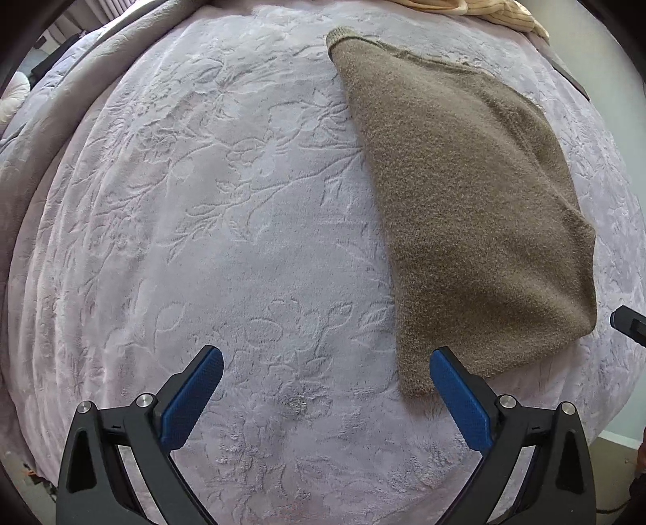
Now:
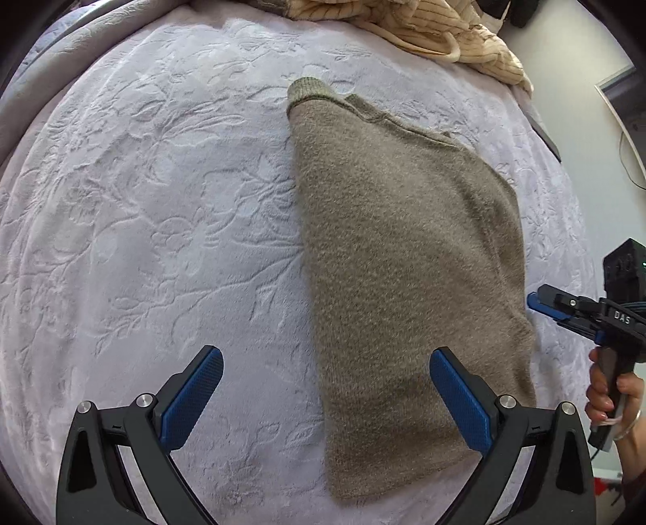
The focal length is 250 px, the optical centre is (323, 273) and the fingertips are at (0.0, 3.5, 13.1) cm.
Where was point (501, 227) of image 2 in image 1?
[530, 130]
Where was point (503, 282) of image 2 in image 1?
[546, 177]
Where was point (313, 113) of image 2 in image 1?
[349, 48]
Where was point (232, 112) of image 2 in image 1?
[283, 65]
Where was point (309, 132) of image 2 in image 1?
[348, 60]
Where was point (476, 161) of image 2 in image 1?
[496, 82]
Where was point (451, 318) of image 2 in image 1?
[499, 189]
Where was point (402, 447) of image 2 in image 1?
[474, 324]
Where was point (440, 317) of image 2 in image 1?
[488, 185]
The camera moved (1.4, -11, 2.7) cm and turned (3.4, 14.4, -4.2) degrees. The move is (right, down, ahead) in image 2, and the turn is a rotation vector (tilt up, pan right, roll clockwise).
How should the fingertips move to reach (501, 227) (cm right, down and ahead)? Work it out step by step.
Match in image 1: (530, 130)
Lens distortion: too large to triangulate
Depth by eye ≈ 22.1 cm
Right of the camera ≈ 19.6 cm
Down from the camera ≈ -5.1 cm
Offset = (right, down, depth) - fingertips = (19.6, -5.1, 22.1) - (0.0, 3.5, 13.1) = (19.6, -8.6, 9.0) cm
Between the fingers? no
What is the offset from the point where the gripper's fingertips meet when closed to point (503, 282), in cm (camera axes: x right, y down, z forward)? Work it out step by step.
Match in image 1: (546, 177)
Lens distortion: too large to triangulate
Depth by eye ≈ 21.1 cm
Right of the camera ≈ 18.8 cm
Down from the camera ≈ 0.9 cm
Offset = (right, down, depth) - fingertips = (18.8, 0.9, 21.1) - (0.0, 3.5, 13.1) = (18.8, -2.6, 8.0) cm
Between the fingers? no
